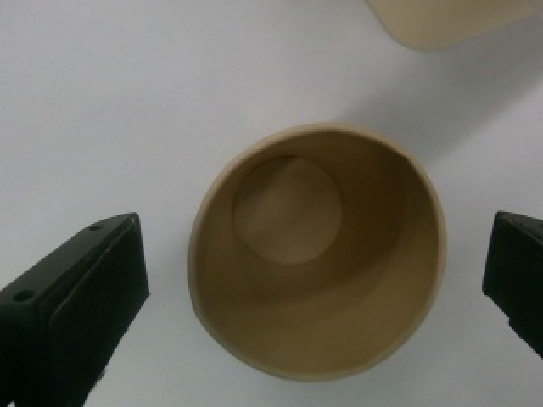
camera range to point (x=172, y=192) - 177 millimetres.
the cup at (x=318, y=255) distance from lens - 180 millimetres.
real distance point (x=425, y=136) to point (x=409, y=317) - 104 millimetres.
